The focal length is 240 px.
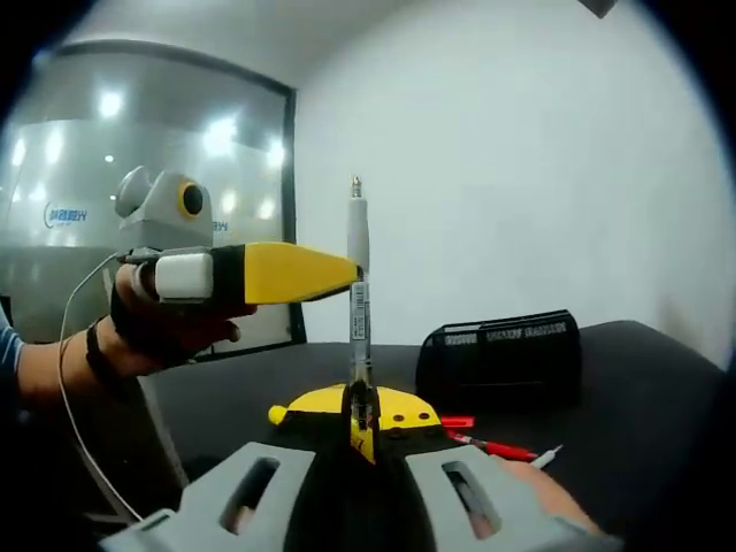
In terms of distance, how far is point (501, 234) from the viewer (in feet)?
1.926

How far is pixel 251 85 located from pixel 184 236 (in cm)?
153.0

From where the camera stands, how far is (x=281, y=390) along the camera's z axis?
431mm

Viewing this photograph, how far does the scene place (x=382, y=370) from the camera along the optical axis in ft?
1.725

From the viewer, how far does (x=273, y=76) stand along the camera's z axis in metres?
1.103

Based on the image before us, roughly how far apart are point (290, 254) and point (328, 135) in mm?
1132

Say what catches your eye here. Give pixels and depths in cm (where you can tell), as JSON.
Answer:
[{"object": "red pen", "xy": [497, 447], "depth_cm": 15.6}, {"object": "black mesh holder", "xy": [500, 357]}, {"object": "white pen", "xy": [360, 288], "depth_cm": 11.2}, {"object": "black table", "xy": [644, 391]}]

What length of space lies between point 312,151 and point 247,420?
1.157m

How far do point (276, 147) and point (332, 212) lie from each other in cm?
59.3

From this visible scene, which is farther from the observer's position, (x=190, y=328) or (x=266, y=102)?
(x=266, y=102)

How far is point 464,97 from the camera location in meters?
0.611

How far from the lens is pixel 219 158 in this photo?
34.49 inches

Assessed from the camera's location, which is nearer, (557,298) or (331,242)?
(557,298)

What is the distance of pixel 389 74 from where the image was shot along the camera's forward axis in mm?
790

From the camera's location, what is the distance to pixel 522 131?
1.673 feet

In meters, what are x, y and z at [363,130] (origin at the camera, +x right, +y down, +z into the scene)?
(-0.006, -0.598, 0.878)

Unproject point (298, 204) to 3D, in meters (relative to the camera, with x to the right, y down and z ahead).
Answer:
(-0.330, -0.354, 1.139)

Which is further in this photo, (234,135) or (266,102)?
(266,102)
